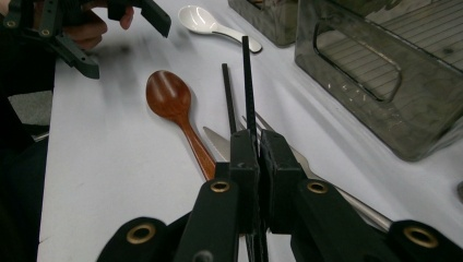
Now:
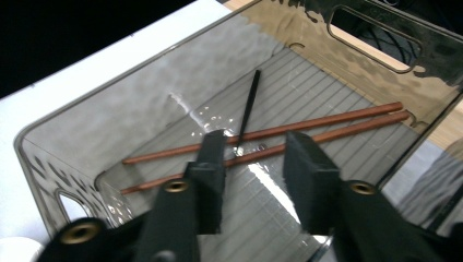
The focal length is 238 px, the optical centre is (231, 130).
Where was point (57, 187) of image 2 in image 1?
out of view
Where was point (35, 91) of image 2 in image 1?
out of view
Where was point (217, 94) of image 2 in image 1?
out of view
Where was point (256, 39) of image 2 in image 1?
out of view
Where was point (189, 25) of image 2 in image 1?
out of view
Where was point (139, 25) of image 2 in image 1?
out of view
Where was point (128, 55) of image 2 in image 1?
out of view
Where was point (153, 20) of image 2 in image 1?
out of view
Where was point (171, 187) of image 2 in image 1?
on the gripper
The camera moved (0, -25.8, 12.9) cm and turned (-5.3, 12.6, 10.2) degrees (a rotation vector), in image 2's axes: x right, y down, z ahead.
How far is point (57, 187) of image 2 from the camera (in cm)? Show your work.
In image 1: out of view, so can't triangulate
Depth ≈ 13.7 cm
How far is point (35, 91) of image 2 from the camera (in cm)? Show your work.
In image 1: out of view, so can't triangulate
Depth ≈ 26.3 cm
